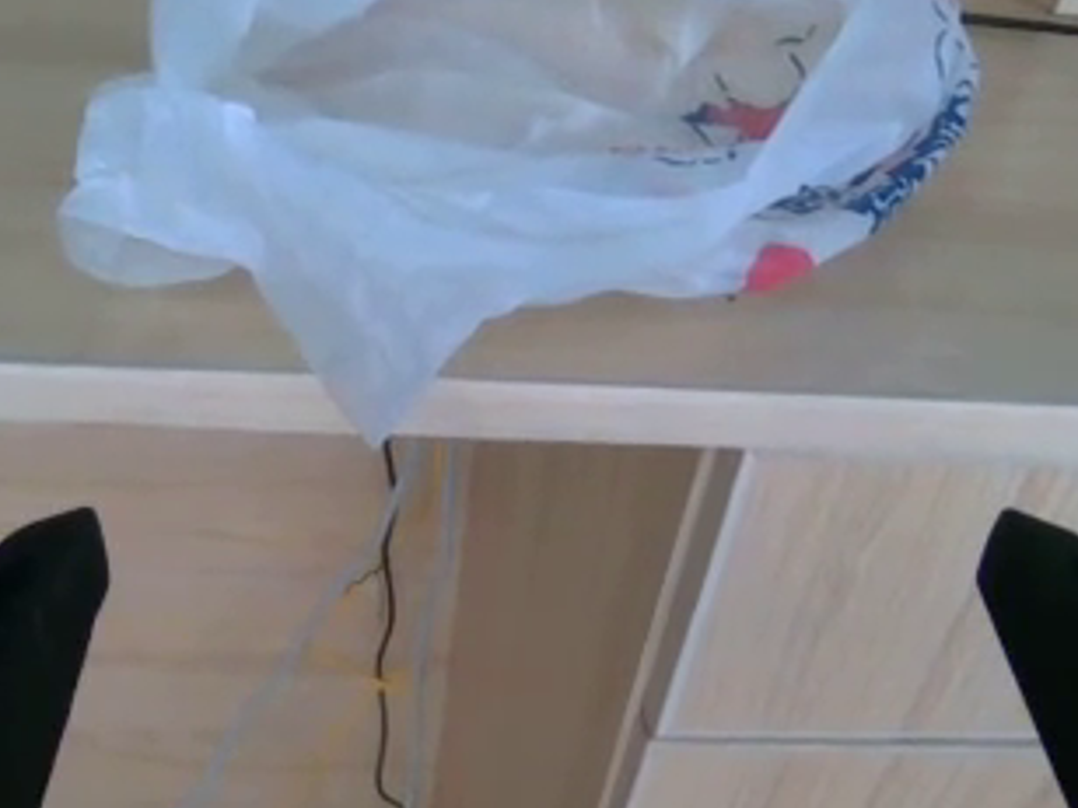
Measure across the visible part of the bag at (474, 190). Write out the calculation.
Actual span ≈ 22.0 cm
Endpoints: (75, 190), (915, 190)
Span in the image = 915 − 75 = 840 px
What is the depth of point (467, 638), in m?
0.801
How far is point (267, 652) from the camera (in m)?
0.987
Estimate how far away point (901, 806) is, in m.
0.414
